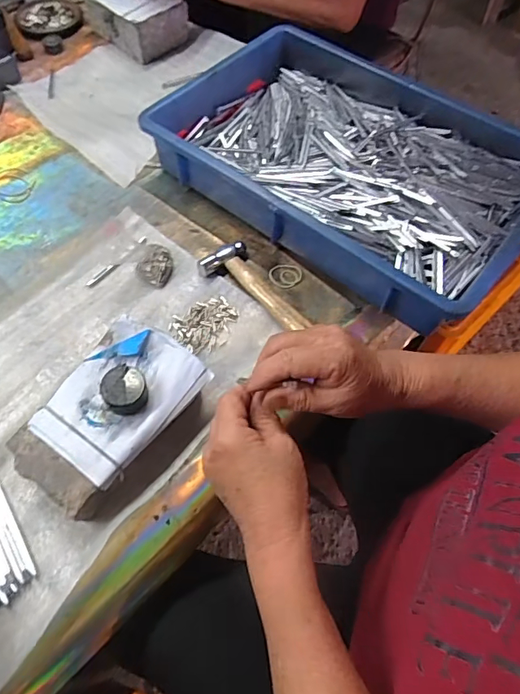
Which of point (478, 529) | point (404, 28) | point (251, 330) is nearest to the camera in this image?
point (478, 529)

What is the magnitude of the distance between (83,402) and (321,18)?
2.222ft

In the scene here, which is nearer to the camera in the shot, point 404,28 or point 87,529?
point 87,529

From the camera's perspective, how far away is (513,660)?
0.22m

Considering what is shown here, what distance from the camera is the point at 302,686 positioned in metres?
0.28

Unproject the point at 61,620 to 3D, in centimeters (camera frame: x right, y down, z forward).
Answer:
(-15.4, 20.9, 36.4)

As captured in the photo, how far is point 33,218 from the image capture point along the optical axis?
1.846ft

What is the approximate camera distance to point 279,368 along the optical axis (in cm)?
32.6

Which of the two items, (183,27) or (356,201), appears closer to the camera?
(356,201)

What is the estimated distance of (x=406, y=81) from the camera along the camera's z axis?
1.912 ft

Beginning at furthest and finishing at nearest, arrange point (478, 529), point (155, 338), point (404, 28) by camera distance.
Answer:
point (404, 28) > point (155, 338) > point (478, 529)

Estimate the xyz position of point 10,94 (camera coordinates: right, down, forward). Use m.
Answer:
(-0.356, -0.359, 0.641)

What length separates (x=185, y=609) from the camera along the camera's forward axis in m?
0.45

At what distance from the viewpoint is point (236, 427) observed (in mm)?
324

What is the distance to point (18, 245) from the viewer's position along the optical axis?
540 millimetres

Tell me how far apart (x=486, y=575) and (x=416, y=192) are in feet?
1.31

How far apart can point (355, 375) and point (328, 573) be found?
0.823ft

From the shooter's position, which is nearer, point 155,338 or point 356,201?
point 155,338

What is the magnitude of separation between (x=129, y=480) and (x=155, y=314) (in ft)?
0.58

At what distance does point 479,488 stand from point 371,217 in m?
0.31

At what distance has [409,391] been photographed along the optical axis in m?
0.36

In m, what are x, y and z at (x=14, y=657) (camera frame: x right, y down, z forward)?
(-0.177, 0.222, 0.339)

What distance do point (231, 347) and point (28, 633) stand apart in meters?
0.29
